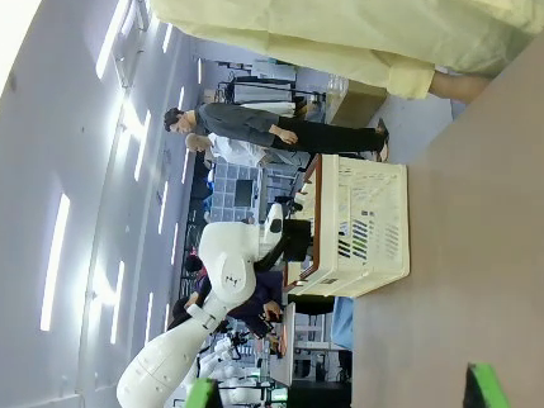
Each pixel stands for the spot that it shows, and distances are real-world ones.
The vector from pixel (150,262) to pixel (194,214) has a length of 2.8 ft.
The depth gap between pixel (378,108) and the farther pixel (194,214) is 7.5 ft.
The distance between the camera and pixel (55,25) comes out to 8.7 ft.
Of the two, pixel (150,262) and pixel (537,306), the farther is pixel (150,262).
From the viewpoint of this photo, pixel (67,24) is 9.4 ft away.
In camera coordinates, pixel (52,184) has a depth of 9.7 ft.
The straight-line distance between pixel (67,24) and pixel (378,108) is 7.9 ft.
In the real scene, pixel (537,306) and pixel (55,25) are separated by 10.0 ft, point to point.
